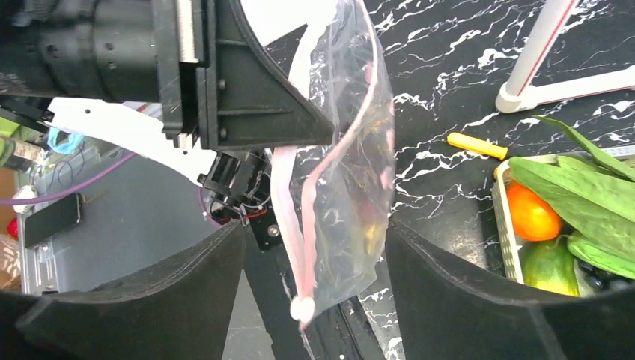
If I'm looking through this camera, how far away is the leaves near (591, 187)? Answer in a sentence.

The distance from the camera to the leaves near (591, 187) is 0.316 m.

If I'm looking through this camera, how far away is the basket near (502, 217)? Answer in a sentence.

The distance from the camera to the basket near (502, 217) is 0.396 m.

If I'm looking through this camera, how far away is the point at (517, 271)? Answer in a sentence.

The distance from the camera to the point at (517, 271) is 0.358 m.

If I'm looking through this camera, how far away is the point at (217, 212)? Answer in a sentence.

The distance from the camera to the point at (217, 212) is 0.559 m.

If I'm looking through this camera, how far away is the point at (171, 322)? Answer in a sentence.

The distance from the camera to the point at (171, 322) is 0.075 m.

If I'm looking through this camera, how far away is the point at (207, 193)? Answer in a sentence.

The distance from the camera to the point at (207, 193) is 0.595 m.

